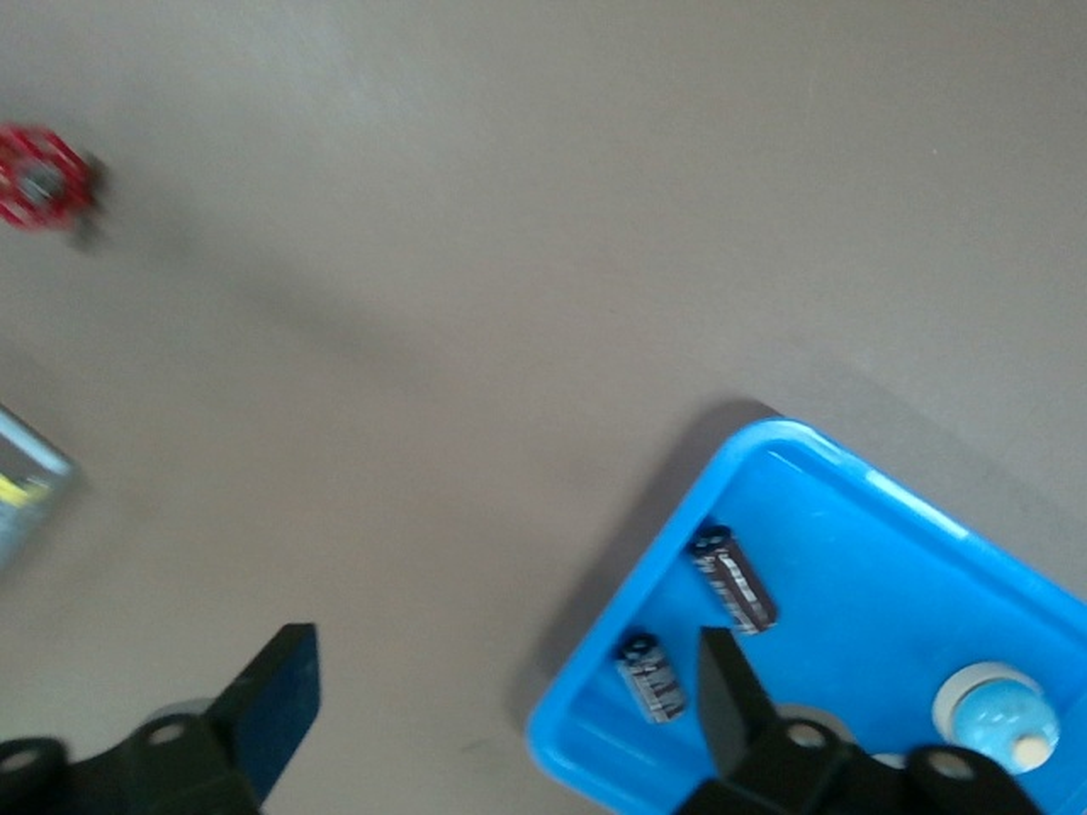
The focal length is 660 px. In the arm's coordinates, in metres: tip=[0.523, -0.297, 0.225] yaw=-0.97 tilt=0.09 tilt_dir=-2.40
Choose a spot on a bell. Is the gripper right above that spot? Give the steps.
Bell: at (1002, 713)
Spot straight below the gripper: (526, 449)
Gap right in the image ≈ 0.281 m
Gap up in the image ≈ -0.159 m
Image right, in the arm's axes = (cos(yaw), sin(yaw)) = (cos(-0.97), sin(-0.97)) = (0.565, -0.825)
Image up, in the arm's axes = (-sin(yaw), cos(yaw)) = (0.825, 0.565)
Move = gap right × image right + gap up × image up = 0.281 × (0.565, -0.825) + (-0.159) × (0.825, 0.565) = (0.028, -0.322) m
New position = tip + move = (0.523, -0.297) + (0.028, -0.322) = (0.551, -0.619) m
Length of the move = √(0.028² + (-0.322)²) = 0.323 m
Lined up (within 0.02 m)? 0.323 ≥ 0.02, so no
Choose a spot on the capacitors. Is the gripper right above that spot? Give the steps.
Capacitors: at (653, 673)
Spot straight below the gripper: (526, 449)
Gap right in the image ≈ 0.072 m
Gap up in the image ≈ -0.130 m
Image right, in the arm's axes = (cos(yaw), sin(yaw)) = (cos(-0.97), sin(-0.97)) = (0.565, -0.825)
Image up, in the arm's axes = (-sin(yaw), cos(yaw)) = (0.825, 0.565)
Move = gap right × image right + gap up × image up = 0.072 × (0.565, -0.825) + (-0.130) × (0.825, 0.565) = (-0.067, -0.133) m
New position = tip + move = (0.523, -0.297) + (-0.067, -0.133) = (0.456, -0.430) m
Length of the move = √((-0.067)² + (-0.133)²) = 0.149 m
Lined up (within 0.02 m)? 0.149 ≥ 0.02, so no
